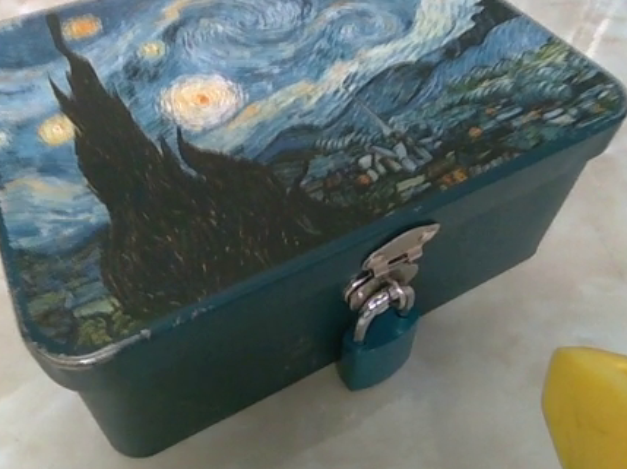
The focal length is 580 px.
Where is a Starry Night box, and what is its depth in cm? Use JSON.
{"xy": [256, 158], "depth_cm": 14.9}
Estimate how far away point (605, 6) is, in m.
0.33
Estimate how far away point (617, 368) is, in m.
0.08
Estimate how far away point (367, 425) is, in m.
0.17
